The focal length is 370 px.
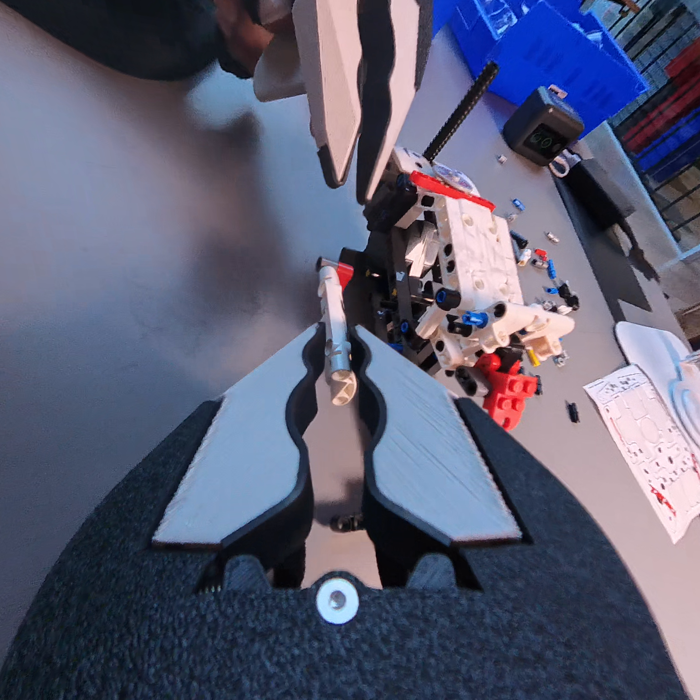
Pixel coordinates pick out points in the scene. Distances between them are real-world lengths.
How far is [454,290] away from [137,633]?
0.14 meters

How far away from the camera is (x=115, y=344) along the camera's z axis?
0.16 metres

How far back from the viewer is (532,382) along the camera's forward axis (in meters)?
0.15

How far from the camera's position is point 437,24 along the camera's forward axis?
489 millimetres

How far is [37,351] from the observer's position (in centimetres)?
14.1

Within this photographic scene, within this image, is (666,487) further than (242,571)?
Yes

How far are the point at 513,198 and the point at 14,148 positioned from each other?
432 millimetres

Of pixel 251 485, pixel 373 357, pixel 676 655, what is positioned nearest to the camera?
pixel 251 485

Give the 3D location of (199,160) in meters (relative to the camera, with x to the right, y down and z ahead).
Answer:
(-0.092, -0.114, 0.226)

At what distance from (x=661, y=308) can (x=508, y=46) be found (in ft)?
1.31

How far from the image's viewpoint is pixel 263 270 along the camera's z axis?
0.700ft

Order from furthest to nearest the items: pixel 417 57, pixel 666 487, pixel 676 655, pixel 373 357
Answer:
1. pixel 666 487
2. pixel 676 655
3. pixel 417 57
4. pixel 373 357

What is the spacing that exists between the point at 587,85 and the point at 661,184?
4556mm

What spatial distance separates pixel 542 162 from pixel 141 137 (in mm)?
499

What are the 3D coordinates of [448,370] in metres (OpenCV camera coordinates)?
(0.046, 0.010, 0.172)

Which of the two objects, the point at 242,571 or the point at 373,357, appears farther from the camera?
the point at 373,357

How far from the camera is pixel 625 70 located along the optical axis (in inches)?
22.66

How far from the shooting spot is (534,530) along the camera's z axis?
65 millimetres

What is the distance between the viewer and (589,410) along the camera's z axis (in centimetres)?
31.4

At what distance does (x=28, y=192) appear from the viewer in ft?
0.55

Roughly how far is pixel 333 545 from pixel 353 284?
15.4 centimetres

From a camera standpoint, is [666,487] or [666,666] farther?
[666,487]

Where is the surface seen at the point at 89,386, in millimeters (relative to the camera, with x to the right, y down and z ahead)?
(-105, 15, 145)
